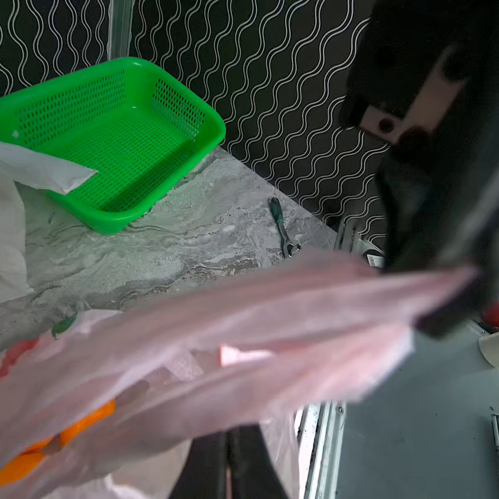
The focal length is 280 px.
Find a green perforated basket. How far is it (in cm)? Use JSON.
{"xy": [107, 138], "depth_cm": 58.3}
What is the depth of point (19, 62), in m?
0.544
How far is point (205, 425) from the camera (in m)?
0.073
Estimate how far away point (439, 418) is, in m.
0.556
